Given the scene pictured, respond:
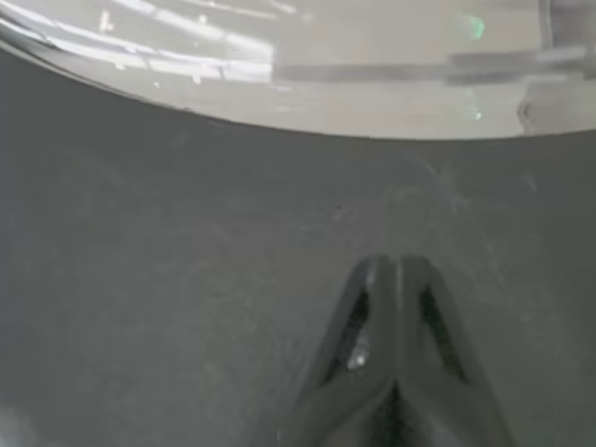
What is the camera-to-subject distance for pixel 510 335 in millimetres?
108

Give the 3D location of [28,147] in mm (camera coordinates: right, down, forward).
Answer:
(-48, -14, 131)

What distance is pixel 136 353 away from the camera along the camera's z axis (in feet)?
0.357

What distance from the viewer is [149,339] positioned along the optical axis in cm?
11.0

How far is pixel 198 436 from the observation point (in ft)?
0.340

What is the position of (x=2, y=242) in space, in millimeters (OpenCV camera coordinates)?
(-47, 3, 120)

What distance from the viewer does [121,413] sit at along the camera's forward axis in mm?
105

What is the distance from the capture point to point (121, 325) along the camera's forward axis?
0.365 ft

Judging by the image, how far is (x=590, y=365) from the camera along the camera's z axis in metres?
0.105

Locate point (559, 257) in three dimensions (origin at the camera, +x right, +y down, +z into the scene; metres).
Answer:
(0.043, 0.006, 0.114)

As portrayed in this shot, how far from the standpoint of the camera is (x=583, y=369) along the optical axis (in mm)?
105

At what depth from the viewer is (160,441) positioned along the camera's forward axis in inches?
4.08
